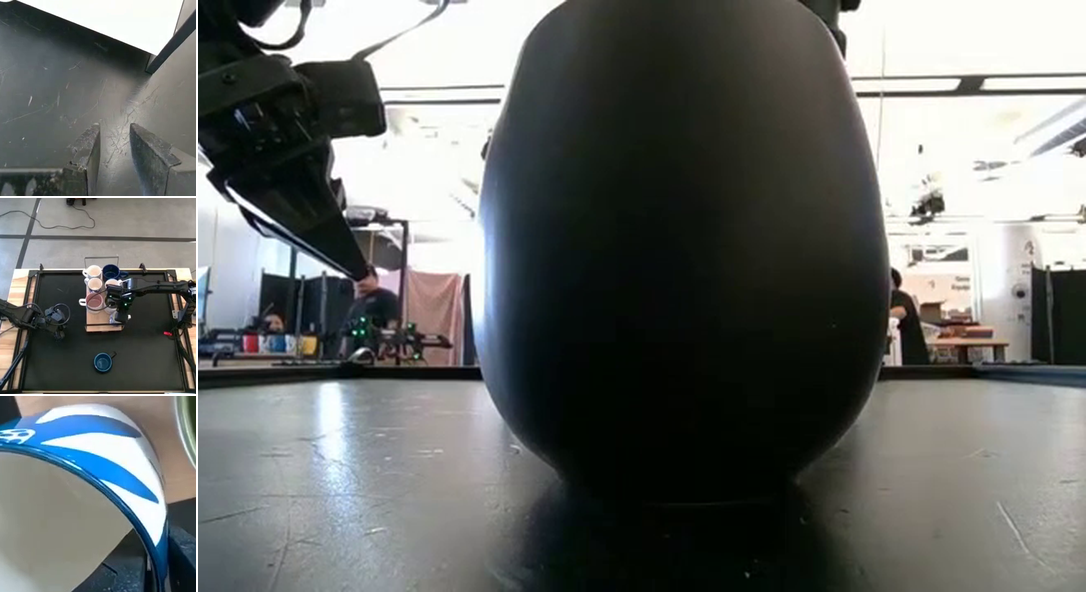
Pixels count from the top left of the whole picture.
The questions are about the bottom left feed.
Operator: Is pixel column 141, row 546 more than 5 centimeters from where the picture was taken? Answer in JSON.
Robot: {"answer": true}
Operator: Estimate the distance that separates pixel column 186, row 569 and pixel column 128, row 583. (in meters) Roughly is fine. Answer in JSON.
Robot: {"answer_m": 0.02}
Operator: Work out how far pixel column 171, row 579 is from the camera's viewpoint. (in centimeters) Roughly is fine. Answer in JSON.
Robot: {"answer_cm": 9}
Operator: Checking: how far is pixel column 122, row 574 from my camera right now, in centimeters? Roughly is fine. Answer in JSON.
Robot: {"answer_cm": 7}
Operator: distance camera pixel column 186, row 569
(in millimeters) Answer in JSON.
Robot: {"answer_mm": 75}
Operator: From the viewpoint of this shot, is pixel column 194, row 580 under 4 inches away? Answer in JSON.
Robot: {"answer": true}
